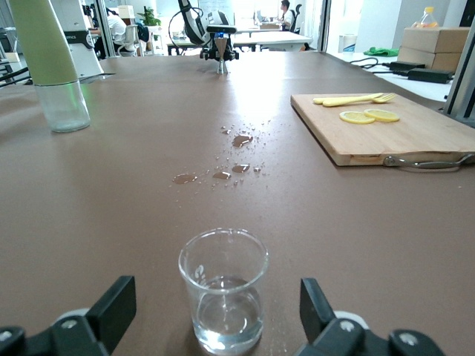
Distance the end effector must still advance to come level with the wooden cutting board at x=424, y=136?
10.2in
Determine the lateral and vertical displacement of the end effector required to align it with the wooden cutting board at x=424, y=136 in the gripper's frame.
right by 11.1in, then up by 3.6in
